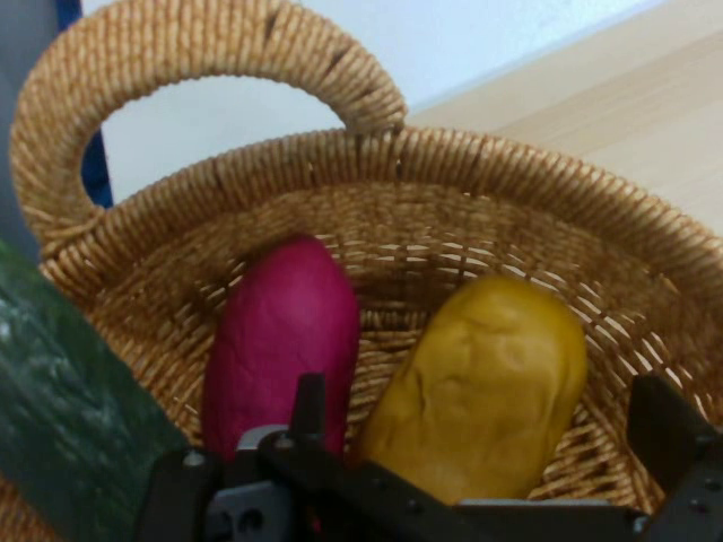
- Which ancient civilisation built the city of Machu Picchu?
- The Inca civilisation
- Which one is less deep in the scene, the surface at (430, 63) or the surface at (134, 314)?
- The surface at (134, 314)
- What's the as-the-crow-flies distance from the yellow potato @ (486, 384) to the surface at (188, 262), in cm?
- 10.4 cm
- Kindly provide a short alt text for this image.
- A view from above a gripper reaching towards colourful, produce-like objects in a woven basket.
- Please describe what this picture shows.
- A dark gripper is positioned over a woven basket holding a magenta oblong object and a yellow oblong object, with a dark green object at the left.
- Tell me the distance between the camera and the surface at (188, 262). Answer in cm.
- 22.3 cm
- Say the depth of the yellow potato @ (486, 384). Answer in cm.
- 18.1 cm
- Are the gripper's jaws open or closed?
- They are open.
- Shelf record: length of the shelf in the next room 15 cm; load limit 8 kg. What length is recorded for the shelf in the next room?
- The recorded length of the shelf is 15 cm.
